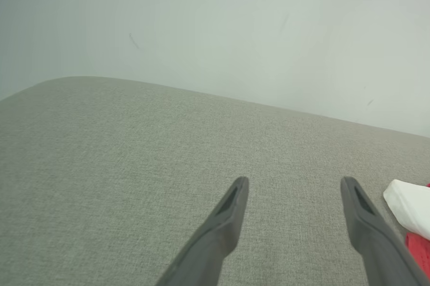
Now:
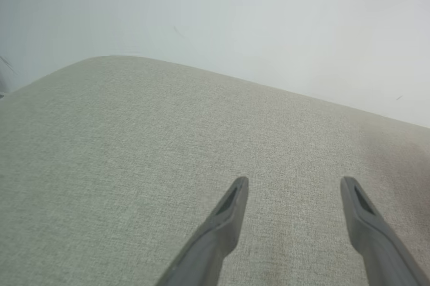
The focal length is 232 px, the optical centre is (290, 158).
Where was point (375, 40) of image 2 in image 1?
[341, 47]
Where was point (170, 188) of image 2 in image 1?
[118, 220]
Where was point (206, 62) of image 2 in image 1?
[173, 77]
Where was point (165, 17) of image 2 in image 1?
[127, 34]
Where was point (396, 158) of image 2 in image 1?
[362, 167]
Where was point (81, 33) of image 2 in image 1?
[39, 55]
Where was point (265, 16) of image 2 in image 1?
[229, 29]
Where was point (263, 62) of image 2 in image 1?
[232, 75]
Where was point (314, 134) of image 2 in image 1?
[278, 148]
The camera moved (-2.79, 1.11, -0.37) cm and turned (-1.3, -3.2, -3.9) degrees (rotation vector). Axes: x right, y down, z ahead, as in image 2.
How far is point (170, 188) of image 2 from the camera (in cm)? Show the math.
Same point in image 1: (118, 220)
Lens distortion: too large to triangulate
Estimated depth ≈ 18.8 cm
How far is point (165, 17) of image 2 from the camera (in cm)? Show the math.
Same point in image 1: (127, 34)
Lens distortion: too large to triangulate
Estimated depth ≈ 48.3 cm
